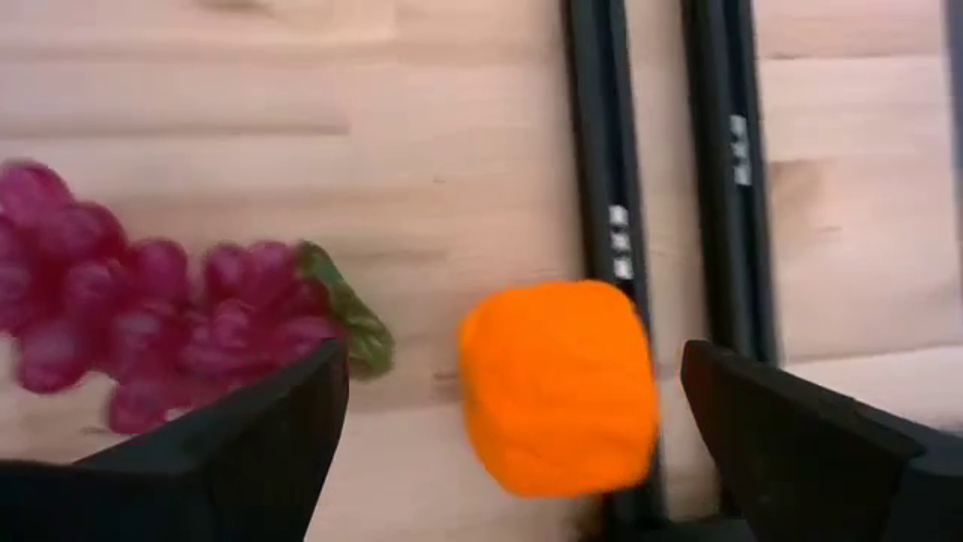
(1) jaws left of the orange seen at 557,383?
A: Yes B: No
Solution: A: Yes
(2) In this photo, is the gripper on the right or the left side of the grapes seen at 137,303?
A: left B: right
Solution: B: right
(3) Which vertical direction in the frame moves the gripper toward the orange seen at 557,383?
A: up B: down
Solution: B: down
